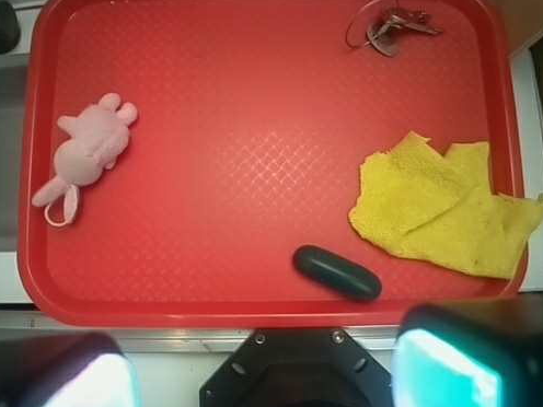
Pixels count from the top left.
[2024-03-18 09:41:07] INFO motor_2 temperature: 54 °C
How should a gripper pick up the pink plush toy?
Squeeze gently around its body
Estimate depth: the point at (255, 181). Tell me briefly.
Close to 12 inches.
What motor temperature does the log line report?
The log line reports a temperature of 54 °C for motor_2.
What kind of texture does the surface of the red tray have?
It has a fine, raised crisscross pattern.
Please tell me the depth of the silver keys at (394, 26) as seen from the camera. Tell me briefly.
It's roughly 13 inches from the lens.
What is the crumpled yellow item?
A cloth
